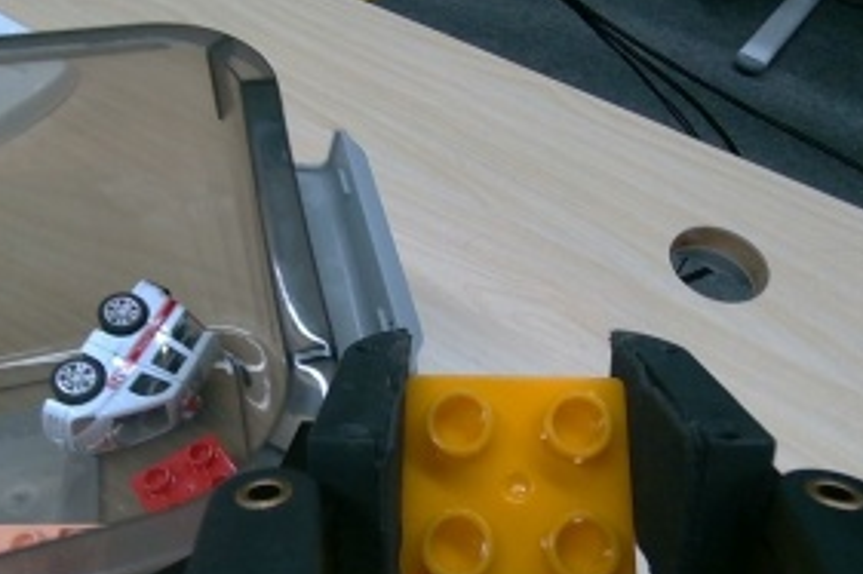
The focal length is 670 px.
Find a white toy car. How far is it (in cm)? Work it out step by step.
Position in the image: (127, 388)
Endpoints: (81, 450), (184, 308)
Size in the image = √((184 - 81)² + (450 - 308)²) = 175 px
Real size ≈ 5.9 cm
Distance = focal length · real size / size in the image = 670 · 5.9 / 175 = 22.6 cm
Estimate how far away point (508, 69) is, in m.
0.412
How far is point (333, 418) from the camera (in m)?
0.078
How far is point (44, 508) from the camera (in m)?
0.241
